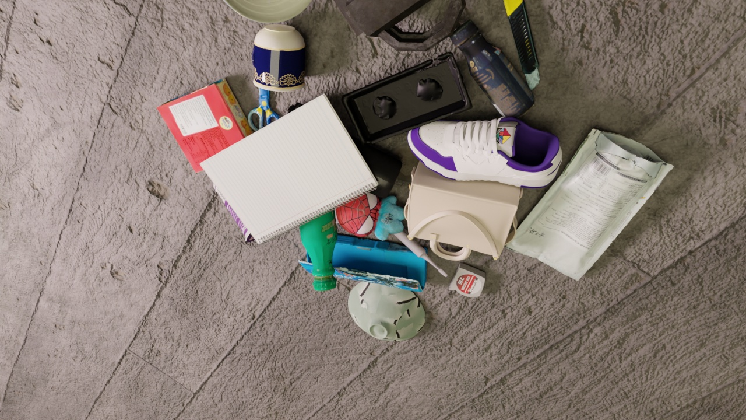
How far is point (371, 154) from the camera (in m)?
0.875
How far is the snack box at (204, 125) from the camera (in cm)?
100.1
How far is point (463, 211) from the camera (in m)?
0.889
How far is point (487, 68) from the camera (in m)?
0.773
